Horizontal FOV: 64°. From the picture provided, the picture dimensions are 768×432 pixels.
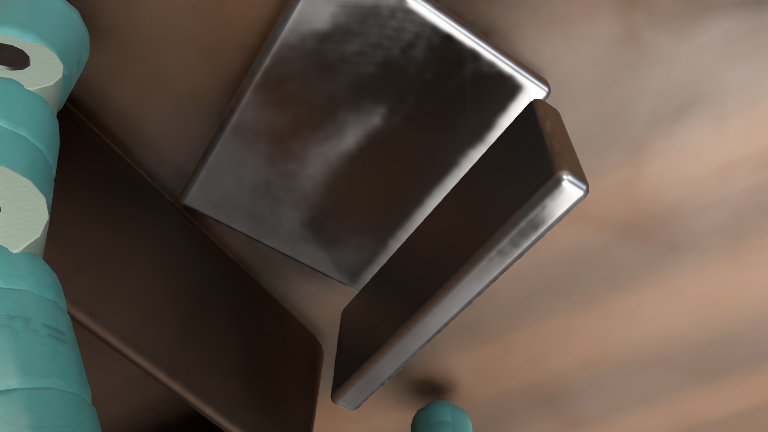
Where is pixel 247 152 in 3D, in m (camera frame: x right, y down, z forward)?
(-0.030, -0.014, 0.135)

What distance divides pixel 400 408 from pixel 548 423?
49mm

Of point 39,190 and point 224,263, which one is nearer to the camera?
point 39,190

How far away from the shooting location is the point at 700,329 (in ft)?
0.56

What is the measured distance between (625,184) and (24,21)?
126 millimetres

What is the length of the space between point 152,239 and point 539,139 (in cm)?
8.6

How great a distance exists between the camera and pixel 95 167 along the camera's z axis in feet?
0.43

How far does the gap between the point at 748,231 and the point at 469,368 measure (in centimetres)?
8.4

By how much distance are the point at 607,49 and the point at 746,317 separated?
9.3 cm

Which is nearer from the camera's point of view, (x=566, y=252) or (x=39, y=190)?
(x=39, y=190)

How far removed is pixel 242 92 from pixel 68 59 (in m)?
0.03

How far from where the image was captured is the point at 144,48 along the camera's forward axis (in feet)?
0.42

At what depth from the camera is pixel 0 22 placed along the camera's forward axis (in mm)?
98

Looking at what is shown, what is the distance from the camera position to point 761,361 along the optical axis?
0.18m

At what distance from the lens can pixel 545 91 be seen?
12.4 centimetres

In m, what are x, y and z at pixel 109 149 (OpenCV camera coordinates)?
(-0.061, -0.015, 0.137)

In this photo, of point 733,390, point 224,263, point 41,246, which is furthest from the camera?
point 733,390

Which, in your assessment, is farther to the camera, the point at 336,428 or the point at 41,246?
the point at 336,428

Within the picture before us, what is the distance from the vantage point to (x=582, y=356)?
18.1 cm

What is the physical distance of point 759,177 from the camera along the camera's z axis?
14.1 centimetres

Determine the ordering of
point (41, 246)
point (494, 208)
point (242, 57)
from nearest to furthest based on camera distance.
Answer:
1. point (41, 246)
2. point (494, 208)
3. point (242, 57)

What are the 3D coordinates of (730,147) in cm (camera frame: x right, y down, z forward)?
(7.7, -1.5, 13.7)

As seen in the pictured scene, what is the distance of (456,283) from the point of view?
108 mm
